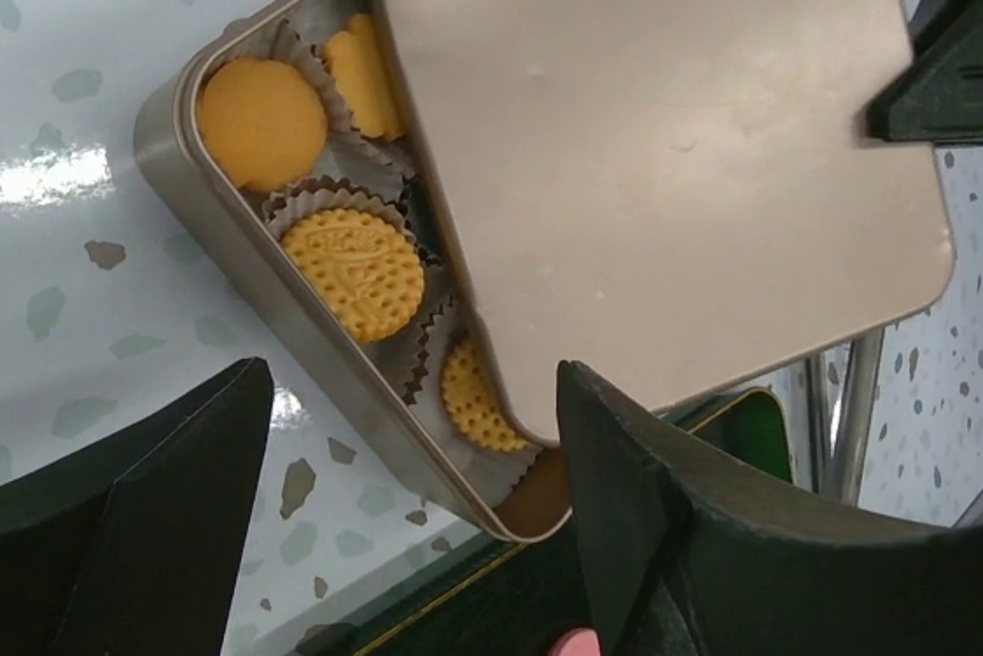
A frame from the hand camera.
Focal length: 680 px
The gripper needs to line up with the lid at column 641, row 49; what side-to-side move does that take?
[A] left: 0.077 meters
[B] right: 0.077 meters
[B]
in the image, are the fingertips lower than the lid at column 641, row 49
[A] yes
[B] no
[A]
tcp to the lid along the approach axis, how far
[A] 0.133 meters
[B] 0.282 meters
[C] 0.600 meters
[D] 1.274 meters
[A]
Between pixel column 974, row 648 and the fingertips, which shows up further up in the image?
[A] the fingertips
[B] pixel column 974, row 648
[A]
